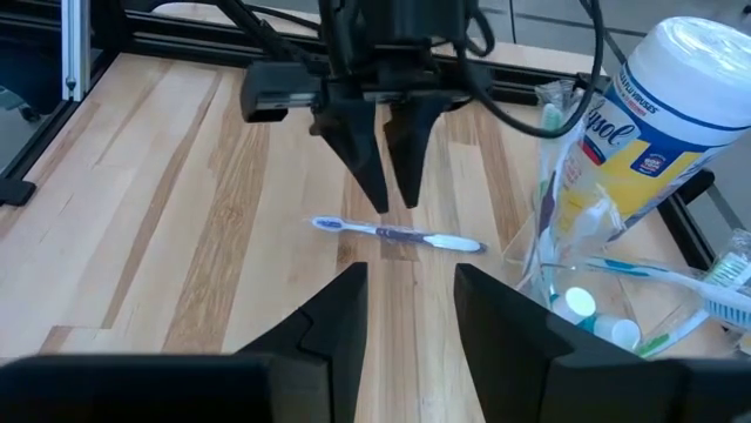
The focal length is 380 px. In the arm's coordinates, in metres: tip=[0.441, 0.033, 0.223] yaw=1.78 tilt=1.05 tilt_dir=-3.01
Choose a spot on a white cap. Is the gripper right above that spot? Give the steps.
White cap: pixel (575, 306)
Going straight down, the gripper lands: below the image
Gap right in the image ≈ 0.154 m
Gap up in the image ≈ 0.065 m
Image right, in the arm's axes = (cos(yaw), sin(yaw)) = (cos(1.78), sin(1.78)) = (-0.208, 0.978)
Image up, in the arm's axes = (-sin(yaw), cos(yaw)) = (-0.978, -0.208)
Move = gap right · image right + gap up · image up = 0.154 · (-0.208, 0.978) + 0.065 · (-0.978, -0.208) = (-0.096, 0.137) m
New position = tip + move = (0.441, 0.033) + (-0.096, 0.137) = (0.345, 0.170) m
Distance to move = √((-0.096)² + 0.137²) = 0.167 m
Lined up (within 0.02 m)? 0.167 ≥ 0.02, so no
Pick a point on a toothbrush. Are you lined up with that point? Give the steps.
Toothbrush: pixel (332, 223)
Going straight down, the gripper lands: below the image
Gap right in the image ≈ -0.024 m
Gap up in the image ≈ 0.186 m
Image right, in the arm's axes = (cos(yaw), sin(yaw)) = (cos(1.78), sin(1.78)) = (-0.208, 0.978)
Image up, in the arm's axes = (-sin(yaw), cos(yaw)) = (-0.978, -0.208)
Move = gap right · image right + gap up · image up = -0.024 · (-0.208, 0.978) + 0.186 · (-0.978, -0.208) = (-0.177, -0.062) m
New position = tip + move = (0.441, 0.033) + (-0.177, -0.062) = (0.264, -0.029) m
Distance to move = √((-0.177)² + (-0.062)²) = 0.188 m
Lined up (within 0.02 m)? 0.188 ≥ 0.02, so no
